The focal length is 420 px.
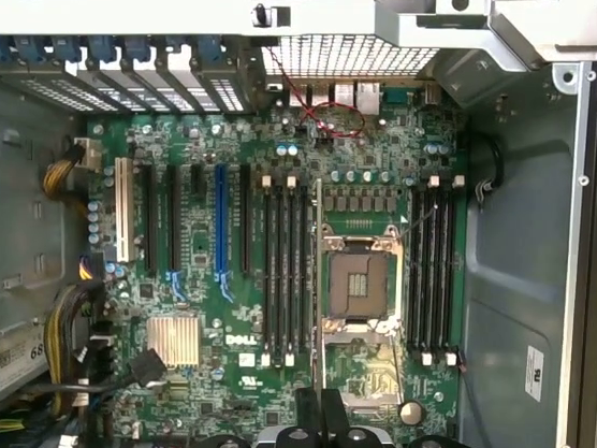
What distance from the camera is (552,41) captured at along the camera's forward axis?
0.694ft

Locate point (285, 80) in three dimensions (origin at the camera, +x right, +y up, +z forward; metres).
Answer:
(-0.011, 0.111, 0.331)

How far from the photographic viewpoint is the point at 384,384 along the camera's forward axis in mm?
368

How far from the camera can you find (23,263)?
28.0 cm

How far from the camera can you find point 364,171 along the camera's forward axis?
1.189 ft

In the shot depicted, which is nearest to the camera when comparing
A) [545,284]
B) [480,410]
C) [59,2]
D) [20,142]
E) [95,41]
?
[59,2]

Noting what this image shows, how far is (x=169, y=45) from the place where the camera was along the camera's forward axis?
24.5 centimetres

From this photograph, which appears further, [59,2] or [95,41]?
[95,41]

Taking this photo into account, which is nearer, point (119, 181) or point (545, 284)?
point (545, 284)

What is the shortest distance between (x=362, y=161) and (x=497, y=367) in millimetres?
190

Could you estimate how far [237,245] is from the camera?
0.36m

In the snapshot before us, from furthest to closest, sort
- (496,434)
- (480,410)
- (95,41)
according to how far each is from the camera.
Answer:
(480,410) → (496,434) → (95,41)

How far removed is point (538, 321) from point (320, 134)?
0.21m

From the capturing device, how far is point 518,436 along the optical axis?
0.896 ft

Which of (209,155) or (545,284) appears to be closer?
(545,284)

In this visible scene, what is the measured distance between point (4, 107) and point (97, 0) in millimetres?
114

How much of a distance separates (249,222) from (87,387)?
17.4 cm

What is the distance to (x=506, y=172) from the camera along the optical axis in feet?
1.01

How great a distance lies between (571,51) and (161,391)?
0.38 metres

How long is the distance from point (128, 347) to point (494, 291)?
30.6cm

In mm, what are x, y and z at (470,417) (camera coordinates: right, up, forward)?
(143, -161, 347)

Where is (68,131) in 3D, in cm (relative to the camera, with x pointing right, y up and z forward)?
(-19.0, 7.6, 34.2)

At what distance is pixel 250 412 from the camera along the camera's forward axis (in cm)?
36.8
